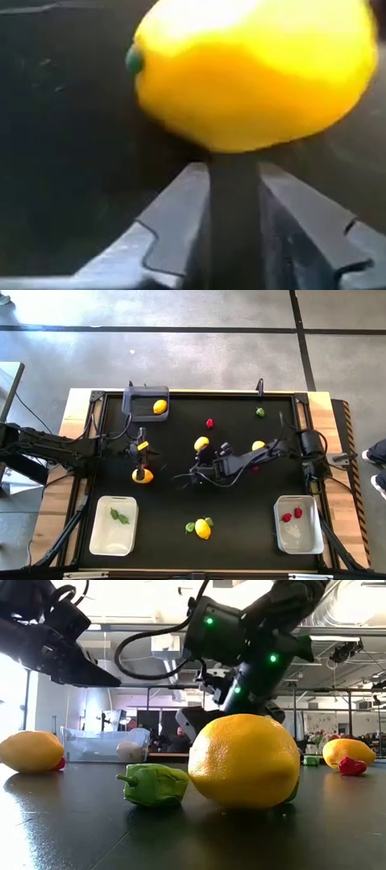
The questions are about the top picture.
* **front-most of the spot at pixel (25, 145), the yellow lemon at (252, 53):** yellow lemon at (252, 53)
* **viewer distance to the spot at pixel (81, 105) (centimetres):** 13.8
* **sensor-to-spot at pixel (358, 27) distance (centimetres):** 11.7
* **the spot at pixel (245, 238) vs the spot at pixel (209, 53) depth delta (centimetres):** 2.7
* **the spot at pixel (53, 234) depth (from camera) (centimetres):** 12.2
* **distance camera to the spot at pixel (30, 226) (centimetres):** 12.2
